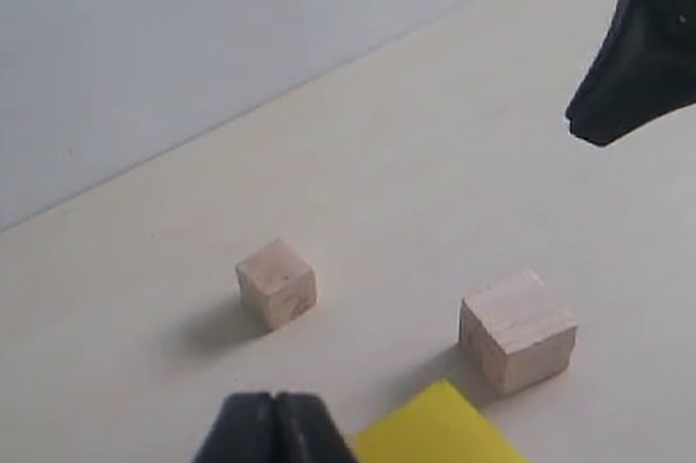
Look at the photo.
The true width of the small wood cube at (516, 329) is 7 cm.
Seen from the camera, the small wooden cube at (278, 283) lies at a depth of 56 cm.
The distance separating the small wooden cube at (278, 283) and the small wood cube at (516, 329) is roughly 15 cm.
